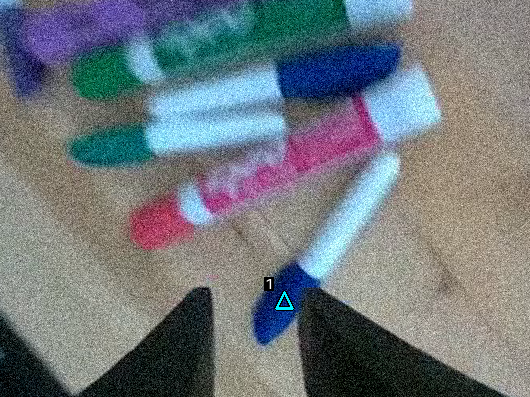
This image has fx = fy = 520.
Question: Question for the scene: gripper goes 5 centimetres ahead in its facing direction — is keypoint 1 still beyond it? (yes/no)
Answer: Yes

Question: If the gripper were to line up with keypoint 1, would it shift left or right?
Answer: Easy: right.

